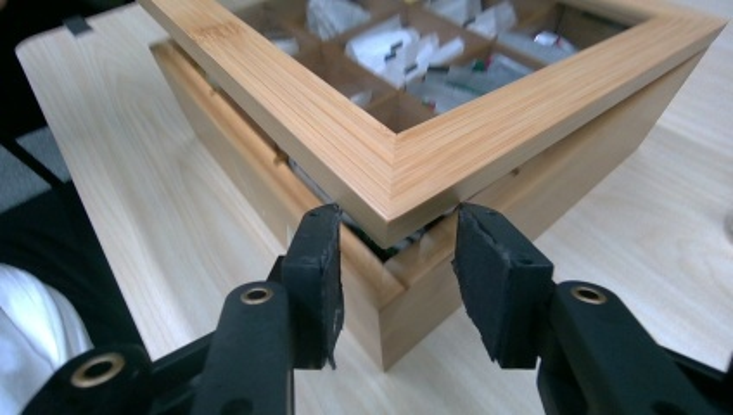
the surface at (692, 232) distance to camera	214 millimetres
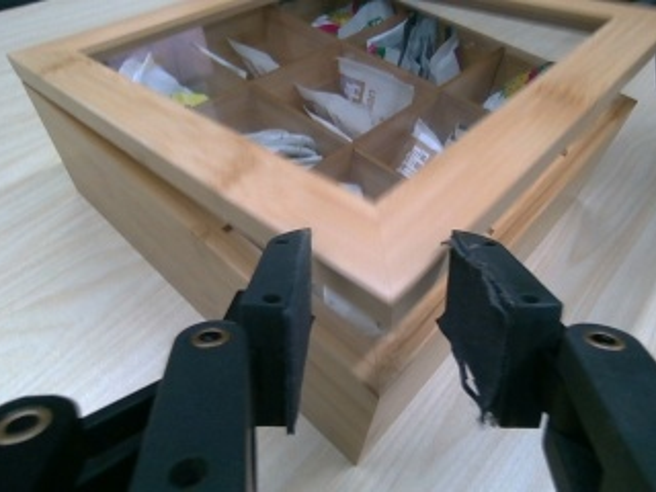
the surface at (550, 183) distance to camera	188 millimetres
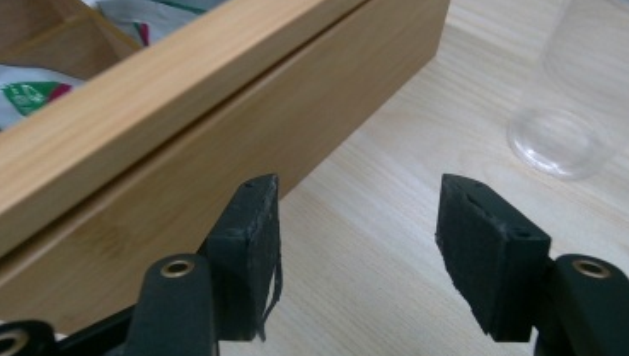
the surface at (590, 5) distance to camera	118 millimetres
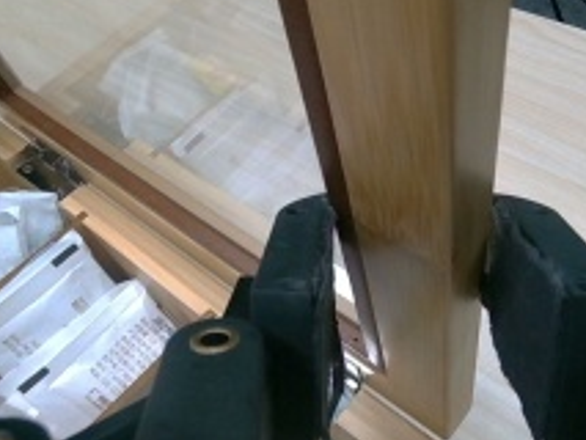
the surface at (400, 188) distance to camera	82 millimetres
